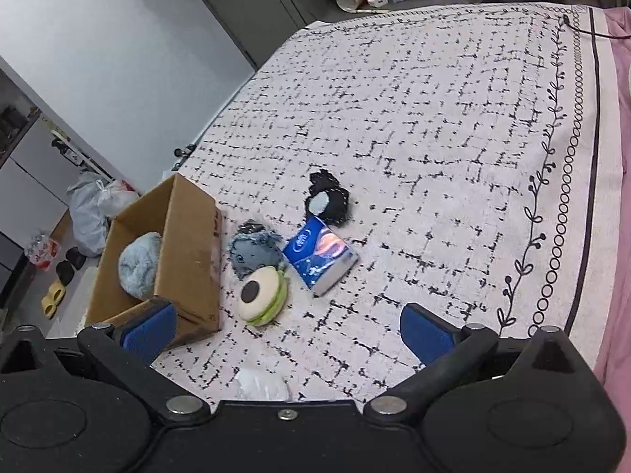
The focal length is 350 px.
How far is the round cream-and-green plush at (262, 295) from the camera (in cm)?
34.5
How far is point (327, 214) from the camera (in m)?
0.361
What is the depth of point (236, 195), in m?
0.511
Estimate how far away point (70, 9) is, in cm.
105.6
